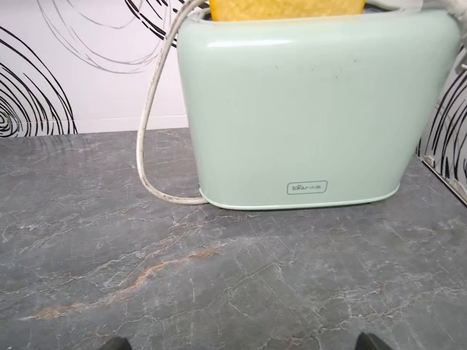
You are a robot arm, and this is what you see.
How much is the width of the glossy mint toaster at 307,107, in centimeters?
20.6
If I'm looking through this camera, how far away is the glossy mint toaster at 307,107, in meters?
0.182
